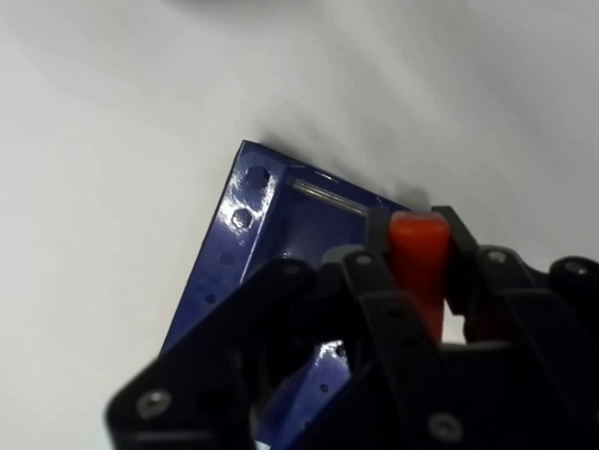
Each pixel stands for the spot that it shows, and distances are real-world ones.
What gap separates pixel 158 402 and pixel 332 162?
272mm

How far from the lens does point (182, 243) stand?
360 mm

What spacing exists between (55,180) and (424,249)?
33.0 centimetres

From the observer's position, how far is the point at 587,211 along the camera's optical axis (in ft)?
1.00

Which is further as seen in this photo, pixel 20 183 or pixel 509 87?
pixel 20 183

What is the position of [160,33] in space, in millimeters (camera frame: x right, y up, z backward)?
(-104, 144, -358)

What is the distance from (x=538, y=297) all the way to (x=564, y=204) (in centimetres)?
25.0

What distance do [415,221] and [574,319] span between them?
0.208ft

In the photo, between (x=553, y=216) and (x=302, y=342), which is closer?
(x=302, y=342)

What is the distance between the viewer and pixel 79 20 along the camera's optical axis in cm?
36.9

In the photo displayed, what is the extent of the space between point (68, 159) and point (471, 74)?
0.31 metres

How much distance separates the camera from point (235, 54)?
0.35 metres

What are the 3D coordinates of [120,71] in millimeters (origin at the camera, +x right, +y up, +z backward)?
(-136, 117, -364)

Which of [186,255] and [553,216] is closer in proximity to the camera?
[553,216]

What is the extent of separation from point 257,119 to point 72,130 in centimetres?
14.6

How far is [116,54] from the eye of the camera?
364 millimetres

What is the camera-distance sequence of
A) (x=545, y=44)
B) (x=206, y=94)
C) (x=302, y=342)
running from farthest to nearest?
(x=206, y=94)
(x=545, y=44)
(x=302, y=342)

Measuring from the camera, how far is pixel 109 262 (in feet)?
1.22

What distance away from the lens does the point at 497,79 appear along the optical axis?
0.31 m

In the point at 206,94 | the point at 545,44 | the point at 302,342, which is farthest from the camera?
the point at 206,94

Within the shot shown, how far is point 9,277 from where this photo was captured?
0.39 meters

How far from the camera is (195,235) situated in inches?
14.08

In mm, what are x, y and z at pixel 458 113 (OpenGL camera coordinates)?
(114, 80, -319)
